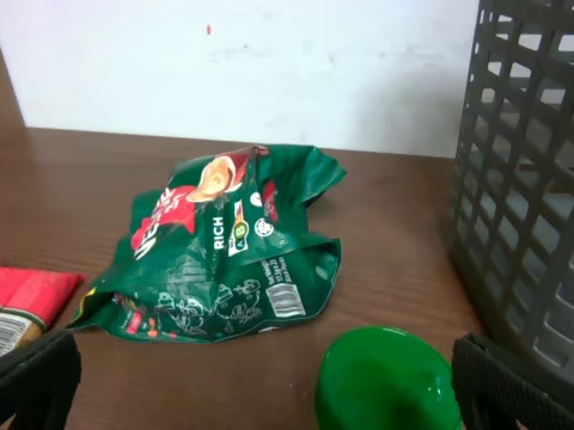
vertical offset, wrist-cam image, gripper line to the green round cup
Down: 8.0 centimeters

What's the remaining forward stroke to the green round cup?
~5.5 centimeters

How far should the end effector advance along its axis to be level with the green snack bag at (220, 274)?
~15.6 centimeters

For alignment with the green snack bag, what lateral step should the arm take?
Left: 3.0 centimeters

Which side of the fingers is the green round cup on, and how far over?
Right: 5.7 centimeters

